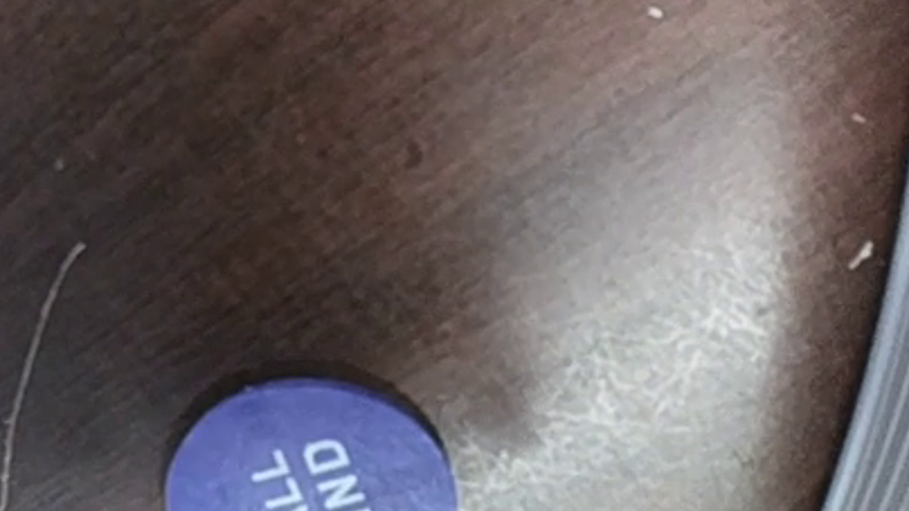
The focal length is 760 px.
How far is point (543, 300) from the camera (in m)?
0.109
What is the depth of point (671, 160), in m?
0.103
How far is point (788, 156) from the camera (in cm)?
10.3
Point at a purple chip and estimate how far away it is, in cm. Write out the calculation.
Pixel: (309, 487)
Edges: (167, 498), (455, 498)
Span in the image = 455 − 167 = 288 px
Actual span ≈ 4.6 cm
Depth = focal length × actual span ÷ span in the image = 760 × 4.6 ÷ 288 = 12.1 cm
